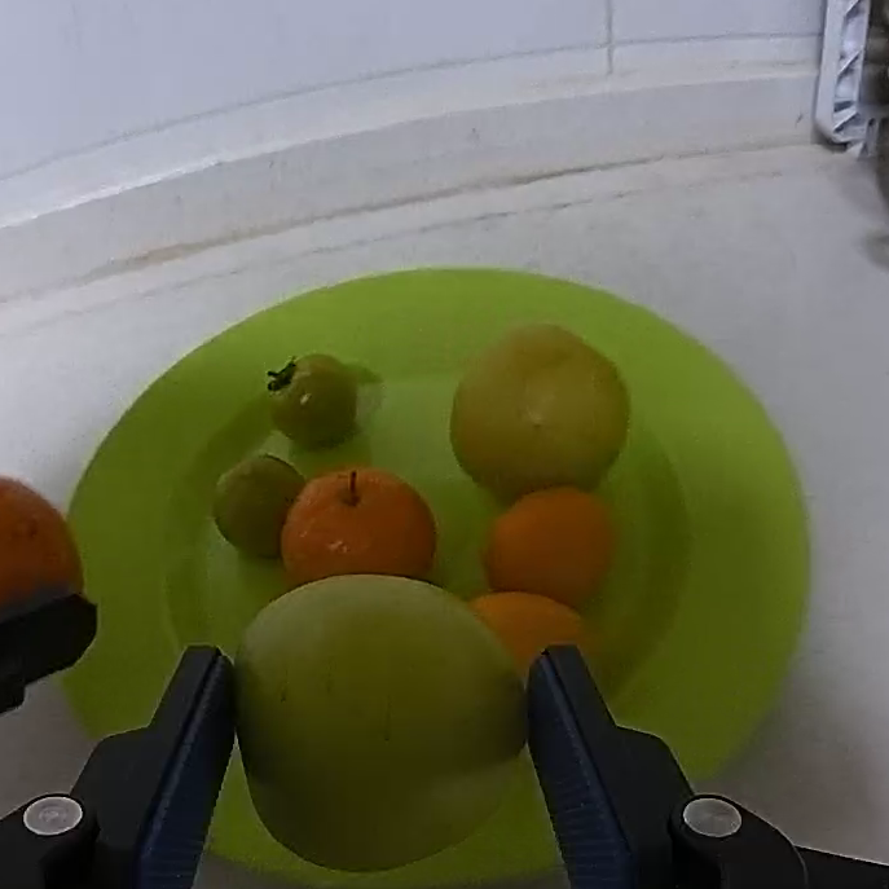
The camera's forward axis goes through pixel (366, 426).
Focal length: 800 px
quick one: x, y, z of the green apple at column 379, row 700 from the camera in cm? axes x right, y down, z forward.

(0.0, 3.2, 9.7)

